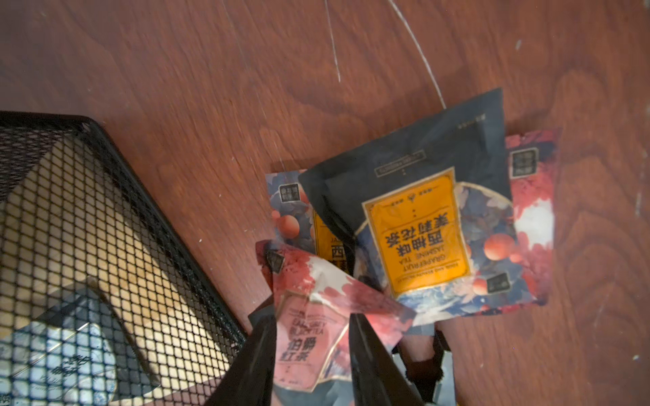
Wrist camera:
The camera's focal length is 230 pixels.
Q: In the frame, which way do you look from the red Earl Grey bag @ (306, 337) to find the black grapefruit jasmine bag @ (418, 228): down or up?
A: Up
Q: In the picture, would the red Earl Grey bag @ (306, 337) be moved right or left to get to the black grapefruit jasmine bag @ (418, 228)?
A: Right
